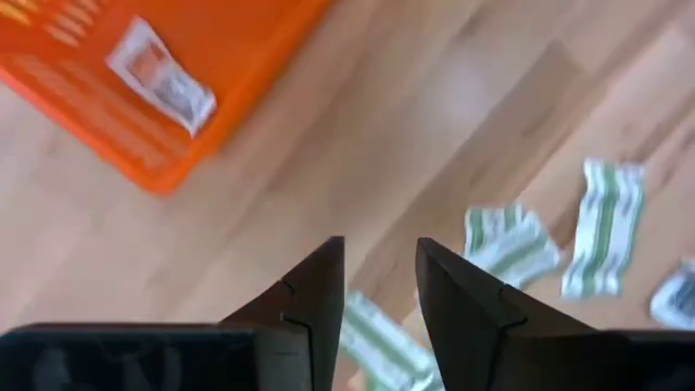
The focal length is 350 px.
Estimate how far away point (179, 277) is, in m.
0.206
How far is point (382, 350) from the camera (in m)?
0.210
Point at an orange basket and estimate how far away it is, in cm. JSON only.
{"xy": [232, 39], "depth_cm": 18.9}
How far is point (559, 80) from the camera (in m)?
0.196
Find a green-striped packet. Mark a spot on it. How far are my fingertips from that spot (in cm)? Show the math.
Where the fingertips would meet: at (382, 260), depth ≈ 11.0 cm
Green-striped packet: at (614, 199), depth ≈ 20.2 cm
Ahead = object depth - fingertip depth = 20.2 - 11.0 = 9.2 cm
Right of the fingertips ≈ 14.3 cm
Down from the fingertips ≈ -1.9 cm
Total distance = √(ahead² + right² + down²) = √(9.2² + 14.3² + (-1.9)²) = 17.1 cm
